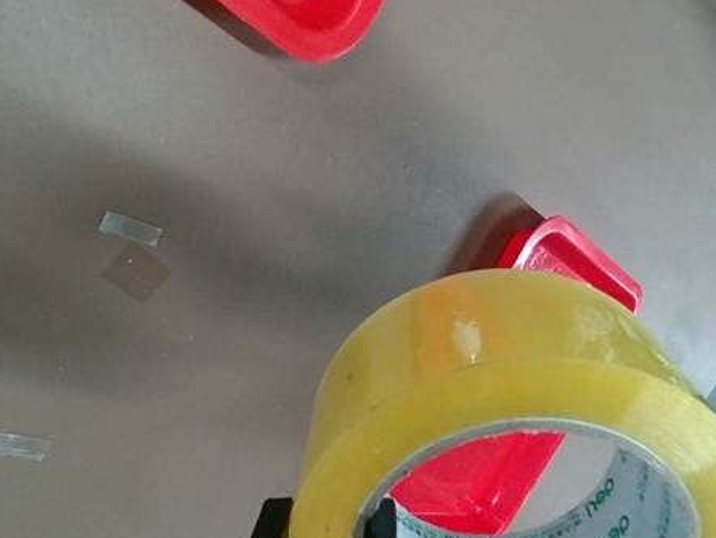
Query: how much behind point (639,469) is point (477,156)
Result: About 0.285 m
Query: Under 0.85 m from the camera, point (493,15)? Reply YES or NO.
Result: YES
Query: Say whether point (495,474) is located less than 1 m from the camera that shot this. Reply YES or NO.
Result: YES
